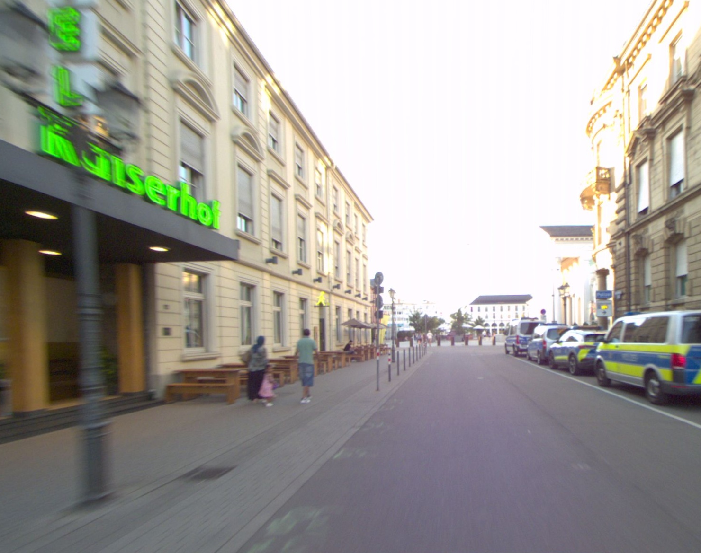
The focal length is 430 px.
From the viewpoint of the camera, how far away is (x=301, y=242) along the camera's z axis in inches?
880

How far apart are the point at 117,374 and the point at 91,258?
2.58m

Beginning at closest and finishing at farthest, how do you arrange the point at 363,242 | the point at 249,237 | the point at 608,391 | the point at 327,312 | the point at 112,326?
the point at 608,391, the point at 112,326, the point at 249,237, the point at 327,312, the point at 363,242

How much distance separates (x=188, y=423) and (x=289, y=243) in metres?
11.6

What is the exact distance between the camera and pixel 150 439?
8001 millimetres

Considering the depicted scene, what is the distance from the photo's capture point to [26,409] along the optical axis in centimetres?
844

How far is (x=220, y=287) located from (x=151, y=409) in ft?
14.5

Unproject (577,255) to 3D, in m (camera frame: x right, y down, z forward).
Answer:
(41.58, -4.22, 73.30)

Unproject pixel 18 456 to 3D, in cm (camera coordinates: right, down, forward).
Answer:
(-468, 271, 732)

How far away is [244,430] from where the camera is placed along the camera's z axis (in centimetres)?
838

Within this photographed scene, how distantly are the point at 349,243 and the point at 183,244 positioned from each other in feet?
69.9

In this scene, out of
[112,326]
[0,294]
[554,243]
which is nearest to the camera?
[0,294]

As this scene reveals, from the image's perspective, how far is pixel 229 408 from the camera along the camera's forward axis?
10.5 metres

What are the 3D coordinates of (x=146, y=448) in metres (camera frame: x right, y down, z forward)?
(-3.08, 2.75, 7.41)

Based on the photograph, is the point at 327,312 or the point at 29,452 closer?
the point at 29,452

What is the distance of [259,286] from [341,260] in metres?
11.8

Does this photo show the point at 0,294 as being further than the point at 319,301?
No

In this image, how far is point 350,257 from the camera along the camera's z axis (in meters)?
30.7

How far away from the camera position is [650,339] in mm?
8643

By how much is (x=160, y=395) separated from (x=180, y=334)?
1.67m

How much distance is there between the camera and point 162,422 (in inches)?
374

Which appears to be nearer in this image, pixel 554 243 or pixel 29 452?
pixel 29 452

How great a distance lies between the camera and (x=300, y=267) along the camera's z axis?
21175mm
